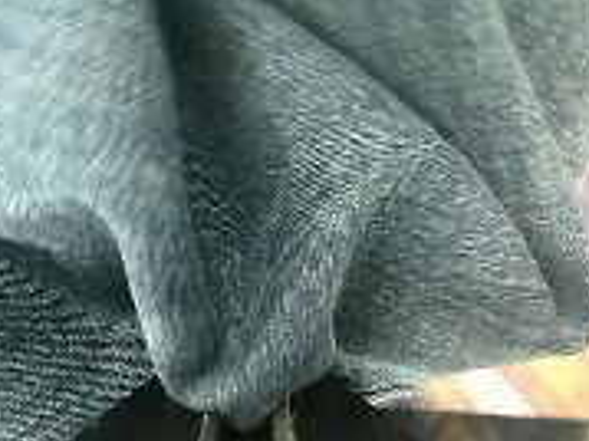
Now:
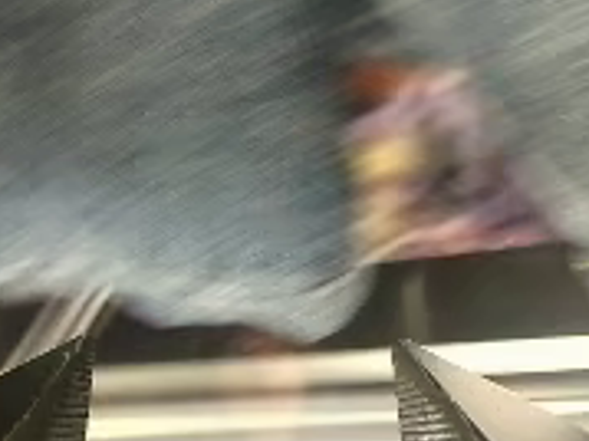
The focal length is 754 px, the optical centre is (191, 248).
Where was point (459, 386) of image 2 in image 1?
on the gripper
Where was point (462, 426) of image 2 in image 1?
on the gripper
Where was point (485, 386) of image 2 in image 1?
on the gripper
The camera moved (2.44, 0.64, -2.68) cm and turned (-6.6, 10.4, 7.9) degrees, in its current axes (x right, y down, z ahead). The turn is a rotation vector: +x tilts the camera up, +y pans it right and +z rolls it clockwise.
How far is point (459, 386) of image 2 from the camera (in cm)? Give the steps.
Same point in image 1: it moves with the camera, so can't triangulate
Estimated depth ≈ 13.9 cm
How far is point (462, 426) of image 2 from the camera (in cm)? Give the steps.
Same point in image 1: it moves with the camera, so can't triangulate
Estimated depth ≈ 13.4 cm
